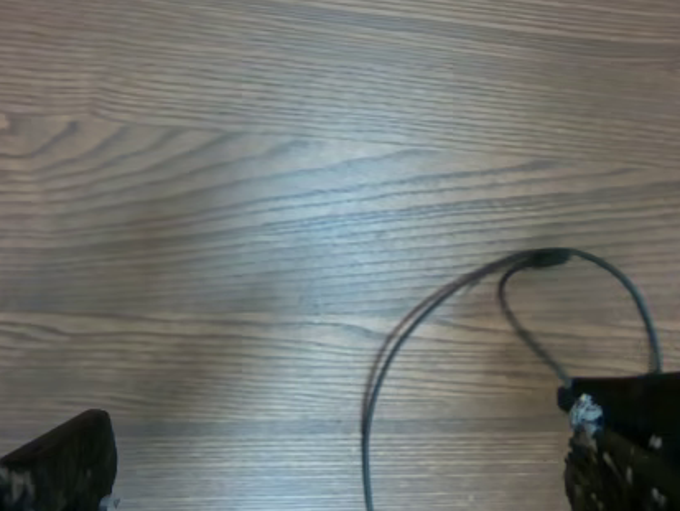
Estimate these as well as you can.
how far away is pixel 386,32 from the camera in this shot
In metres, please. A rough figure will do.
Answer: 0.37
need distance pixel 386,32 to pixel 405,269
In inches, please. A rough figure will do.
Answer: 7
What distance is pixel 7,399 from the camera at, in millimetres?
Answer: 334
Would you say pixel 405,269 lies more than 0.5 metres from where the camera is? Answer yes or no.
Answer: No
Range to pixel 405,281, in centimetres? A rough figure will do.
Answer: 38
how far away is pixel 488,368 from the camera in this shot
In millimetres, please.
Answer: 393
